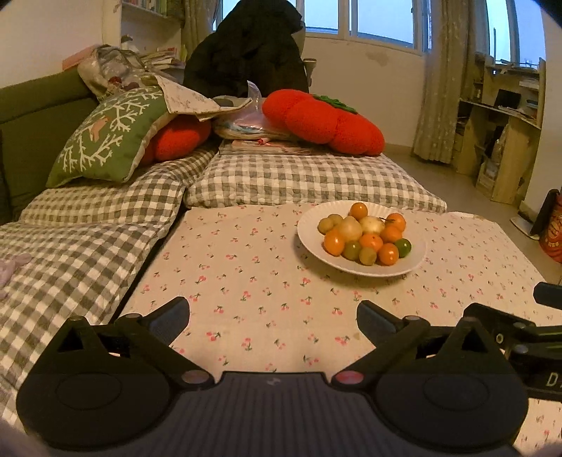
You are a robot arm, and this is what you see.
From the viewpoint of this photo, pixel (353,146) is 0.607 m away.
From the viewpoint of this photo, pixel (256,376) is 0.061 m away.
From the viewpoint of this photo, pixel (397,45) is 1.688 m away.
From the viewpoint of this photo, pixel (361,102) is 2.053 m away.
